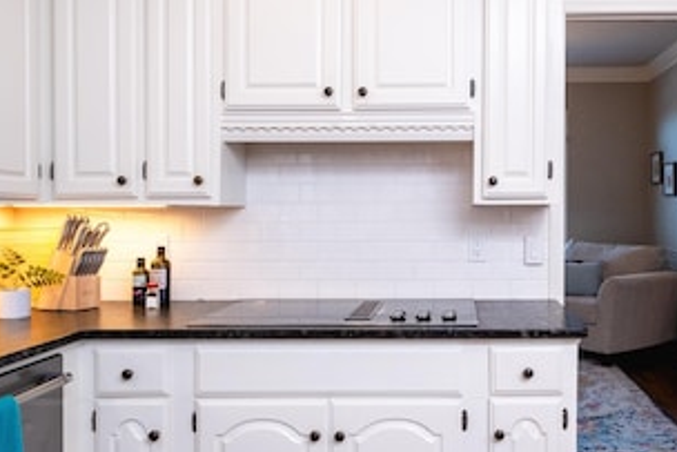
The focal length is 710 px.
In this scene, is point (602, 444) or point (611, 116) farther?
point (611, 116)

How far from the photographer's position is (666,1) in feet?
8.49

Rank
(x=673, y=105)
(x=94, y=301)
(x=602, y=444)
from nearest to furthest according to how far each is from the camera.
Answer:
1. (x=94, y=301)
2. (x=602, y=444)
3. (x=673, y=105)

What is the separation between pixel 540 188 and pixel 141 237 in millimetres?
1503

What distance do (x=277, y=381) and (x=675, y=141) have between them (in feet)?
16.9

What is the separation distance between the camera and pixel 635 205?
278 inches

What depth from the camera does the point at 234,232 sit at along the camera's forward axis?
9.17ft

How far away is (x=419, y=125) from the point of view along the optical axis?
2.39 meters

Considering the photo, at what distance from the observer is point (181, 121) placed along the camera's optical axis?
2488mm

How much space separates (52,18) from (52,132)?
39cm

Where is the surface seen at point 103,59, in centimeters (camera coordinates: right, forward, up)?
(-79, 251, 58)

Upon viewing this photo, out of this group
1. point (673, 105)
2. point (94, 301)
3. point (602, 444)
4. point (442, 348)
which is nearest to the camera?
point (442, 348)

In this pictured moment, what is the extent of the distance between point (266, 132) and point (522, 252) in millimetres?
1050

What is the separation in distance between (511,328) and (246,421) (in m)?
0.84

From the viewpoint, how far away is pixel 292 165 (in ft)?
9.07

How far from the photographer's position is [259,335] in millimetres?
2200

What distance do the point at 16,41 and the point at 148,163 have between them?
0.56 meters

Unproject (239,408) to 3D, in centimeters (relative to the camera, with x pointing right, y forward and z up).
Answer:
(-28, 225, -54)

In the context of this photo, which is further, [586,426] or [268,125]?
[586,426]

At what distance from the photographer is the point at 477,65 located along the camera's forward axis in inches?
92.1

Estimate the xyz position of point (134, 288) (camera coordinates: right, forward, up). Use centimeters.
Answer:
(-72, 273, -22)

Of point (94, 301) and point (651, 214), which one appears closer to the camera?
point (94, 301)

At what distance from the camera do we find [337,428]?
222 centimetres
